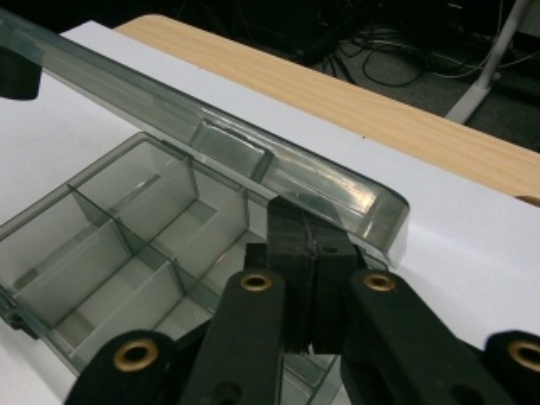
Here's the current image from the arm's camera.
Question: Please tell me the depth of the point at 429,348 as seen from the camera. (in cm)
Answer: 5.3 cm

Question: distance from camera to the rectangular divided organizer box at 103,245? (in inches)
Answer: 8.5 in

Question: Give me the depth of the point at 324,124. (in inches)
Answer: 13.1 in

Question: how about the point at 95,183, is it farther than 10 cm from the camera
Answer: Yes

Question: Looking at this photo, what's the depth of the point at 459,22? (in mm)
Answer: 1663 mm

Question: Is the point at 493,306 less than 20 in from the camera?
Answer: Yes

